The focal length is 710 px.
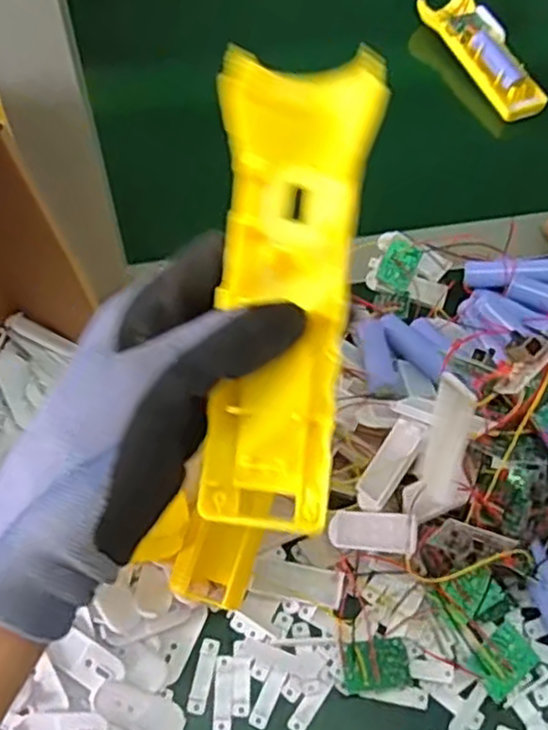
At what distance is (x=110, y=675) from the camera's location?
0.379 metres

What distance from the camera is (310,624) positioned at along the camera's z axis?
403mm

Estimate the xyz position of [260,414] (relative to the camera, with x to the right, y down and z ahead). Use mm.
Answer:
(-5, 17, 245)

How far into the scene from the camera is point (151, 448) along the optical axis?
0.217 m

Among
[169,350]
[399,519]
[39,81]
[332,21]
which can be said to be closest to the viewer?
[169,350]

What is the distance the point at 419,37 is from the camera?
677 millimetres

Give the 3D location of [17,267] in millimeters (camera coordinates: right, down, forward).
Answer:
(-151, -58, 416)

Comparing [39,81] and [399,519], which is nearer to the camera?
[39,81]

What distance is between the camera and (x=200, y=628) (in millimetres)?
402

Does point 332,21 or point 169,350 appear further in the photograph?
point 332,21

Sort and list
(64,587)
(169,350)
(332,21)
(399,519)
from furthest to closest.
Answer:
(332,21) > (399,519) > (64,587) > (169,350)

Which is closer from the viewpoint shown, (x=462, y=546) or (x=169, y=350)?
(x=169, y=350)

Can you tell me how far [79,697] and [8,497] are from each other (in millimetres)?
205

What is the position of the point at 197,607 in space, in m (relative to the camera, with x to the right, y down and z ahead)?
(-0.043, 0.135, 0.403)

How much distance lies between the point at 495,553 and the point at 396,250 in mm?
245

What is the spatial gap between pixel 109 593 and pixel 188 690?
66 millimetres

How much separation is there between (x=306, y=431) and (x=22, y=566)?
3.93 inches

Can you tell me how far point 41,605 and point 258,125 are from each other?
0.179 metres

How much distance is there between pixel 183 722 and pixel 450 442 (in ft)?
0.692

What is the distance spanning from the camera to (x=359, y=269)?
52.7 cm

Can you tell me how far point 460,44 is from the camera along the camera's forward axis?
63.2 cm

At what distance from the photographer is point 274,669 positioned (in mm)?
394

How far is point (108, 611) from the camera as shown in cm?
39.0
